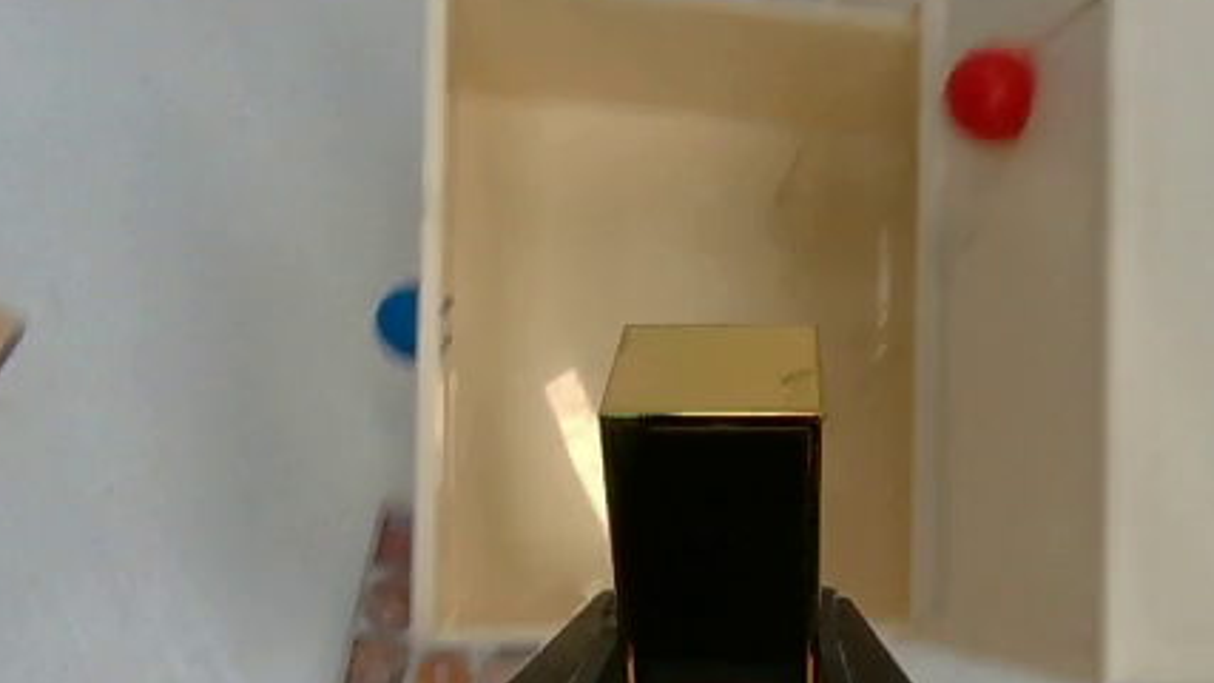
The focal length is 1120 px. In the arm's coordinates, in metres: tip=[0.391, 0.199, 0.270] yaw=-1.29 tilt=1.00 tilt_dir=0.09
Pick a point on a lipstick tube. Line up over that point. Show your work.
Lipstick tube: at (712, 510)
Where the gripper would land: (727, 621)
Offset right in the picture ≈ -0.010 m
Offset up in the picture ≈ 0.011 m
Picture right, in the arm's axes = (cos(yaw), sin(yaw)) = (cos(-1.29), sin(-1.29)) = (0.277, -0.961)
Picture up, in the arm's axes = (-sin(yaw), cos(yaw)) = (0.961, 0.277)
Move = offset right * picture right + offset up * picture up = -0.010 * (0.277, -0.961) + 0.011 * (0.961, 0.277) = (0.008, 0.013) m
Target = tip + move = (0.391, 0.199) + (0.008, 0.013) = (0.399, 0.212) m
Distance to move = sqrt(0.008^2 + 0.013^2) = 0.015 m
Lined up to begin with (within 0.02 m)? 0.015 < 0.02, so yes
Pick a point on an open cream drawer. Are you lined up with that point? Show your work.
Open cream drawer: at (672, 29)
Where the gripper would land: (727, 621)
Offset right in the picture ≈ 0.014 m (as if seen from straight overhead; perspective puts the point's pixel left of the landing spot)
Offset up in the picture ≈ 0.142 m
Picture right, in the arm's axes = (cos(yaw), sin(yaw)) = (cos(-1.29), sin(-1.29)) = (0.277, -0.961)
Picture up, in the arm's axes = (-sin(yaw), cos(yaw)) = (0.961, 0.277)
Move = offset right * picture right + offset up * picture up = 0.014 * (0.277, -0.961) + 0.142 * (0.961, 0.277) = (0.140, 0.026) m
Target = tip + move = (0.391, 0.199) + (0.140, 0.026) = (0.531, 0.225) m
Distance to move = sqrt(0.140^2 + 0.026^2) = 0.142 m
Lined up (within 0.02 m)? 0.142 >= 0.02, so no
